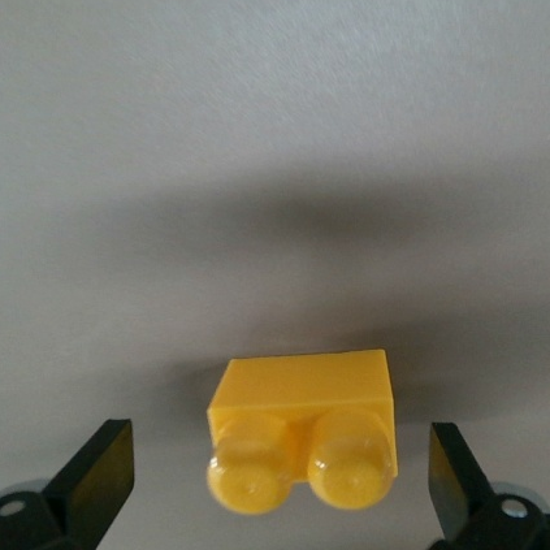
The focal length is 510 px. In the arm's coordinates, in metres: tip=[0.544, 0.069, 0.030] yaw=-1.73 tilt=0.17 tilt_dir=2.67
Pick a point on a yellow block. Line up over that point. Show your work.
Yellow block: at (294, 419)
Going straight down, the gripper lands at: (283, 434)
Offset right in the image ≈ 0.003 m
Offset up in the image ≈ 0.002 m
Image right, in the arm's axes = (cos(yaw), sin(yaw)) = (cos(-1.73), sin(-1.73)) = (-0.159, -0.987)
Image up, in the arm's axes = (-sin(yaw), cos(yaw)) = (0.987, -0.159)
Move = offset right * image right + offset up * image up = 0.003 * (-0.159, -0.987) + 0.002 * (0.987, -0.159) = (0.001, -0.003) m
Goal = tip + move = (0.544, 0.069) + (0.001, -0.003) = (0.545, 0.066) m
Distance to move = sqrt(0.001^2 + (-0.003)^2) = 0.003 m
Lined up already (within 0.02 m)? 0.003 < 0.02, so yes
